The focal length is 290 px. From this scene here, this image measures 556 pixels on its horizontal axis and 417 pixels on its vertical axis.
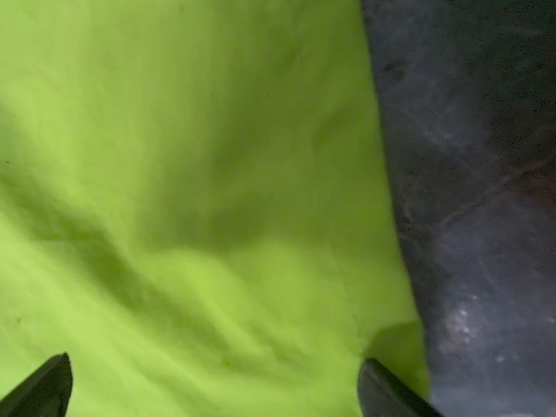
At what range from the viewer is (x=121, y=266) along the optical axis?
0.380 ft

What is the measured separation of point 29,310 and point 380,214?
6.35 inches

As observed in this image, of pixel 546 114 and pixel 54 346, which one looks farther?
pixel 54 346

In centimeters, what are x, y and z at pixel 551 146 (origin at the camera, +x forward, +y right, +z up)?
(9.4, 6.9, 1.5)

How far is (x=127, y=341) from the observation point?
0.408 feet

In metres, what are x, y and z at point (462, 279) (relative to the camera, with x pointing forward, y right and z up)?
(0.105, 0.054, -0.020)

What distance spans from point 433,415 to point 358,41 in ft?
0.30

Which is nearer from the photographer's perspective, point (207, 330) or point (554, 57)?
point (554, 57)

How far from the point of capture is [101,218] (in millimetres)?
111

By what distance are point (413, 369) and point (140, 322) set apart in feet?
0.34

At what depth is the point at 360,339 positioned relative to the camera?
108mm

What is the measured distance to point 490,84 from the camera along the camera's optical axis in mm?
92

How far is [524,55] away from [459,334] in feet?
0.25

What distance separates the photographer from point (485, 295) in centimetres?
10.5

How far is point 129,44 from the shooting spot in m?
0.09

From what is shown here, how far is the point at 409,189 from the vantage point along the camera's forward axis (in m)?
0.10

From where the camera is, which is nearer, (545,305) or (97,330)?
(545,305)

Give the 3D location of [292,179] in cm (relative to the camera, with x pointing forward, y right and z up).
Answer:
(10.2, 0.4, 0.9)

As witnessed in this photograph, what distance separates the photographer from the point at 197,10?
91 millimetres

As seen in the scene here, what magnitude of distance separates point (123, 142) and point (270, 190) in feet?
0.19

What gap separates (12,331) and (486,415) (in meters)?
0.20
